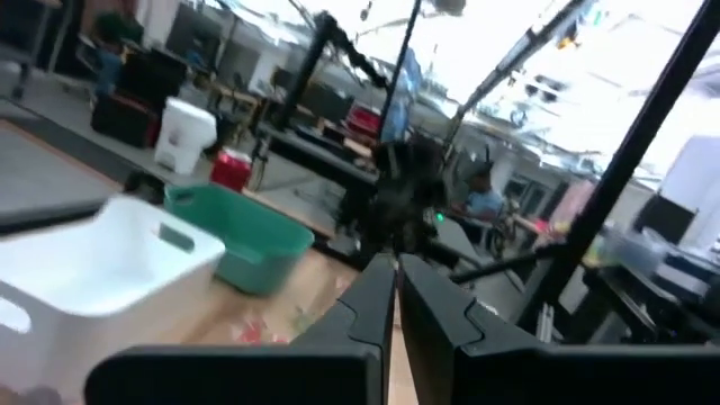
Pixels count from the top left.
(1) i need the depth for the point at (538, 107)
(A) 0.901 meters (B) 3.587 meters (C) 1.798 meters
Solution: B
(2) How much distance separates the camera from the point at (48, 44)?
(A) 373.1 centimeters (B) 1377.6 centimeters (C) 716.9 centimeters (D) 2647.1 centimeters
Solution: A
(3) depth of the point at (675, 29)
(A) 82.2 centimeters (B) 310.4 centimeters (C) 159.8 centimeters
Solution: B
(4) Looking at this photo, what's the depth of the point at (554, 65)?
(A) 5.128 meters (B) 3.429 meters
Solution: B
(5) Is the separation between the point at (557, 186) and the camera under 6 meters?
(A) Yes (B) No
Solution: A
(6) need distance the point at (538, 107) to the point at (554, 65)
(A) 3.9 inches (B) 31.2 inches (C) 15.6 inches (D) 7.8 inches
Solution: C
